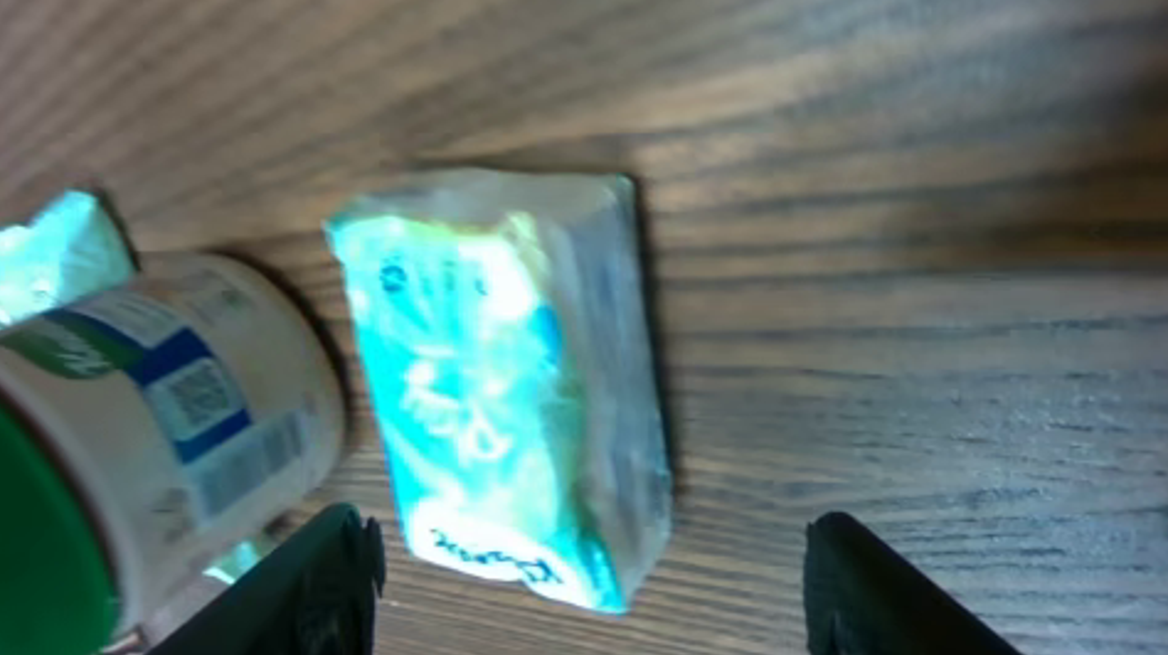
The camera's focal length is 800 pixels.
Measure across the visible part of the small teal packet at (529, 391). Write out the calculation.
Actual size ≈ 5.1 cm
Endpoints: (376, 413), (659, 373)
Size in the image = √((659 - 376)² + (413 - 373)²) = 286 px
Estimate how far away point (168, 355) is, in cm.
15.9
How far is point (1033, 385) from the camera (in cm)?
11.4
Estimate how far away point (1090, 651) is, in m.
0.12
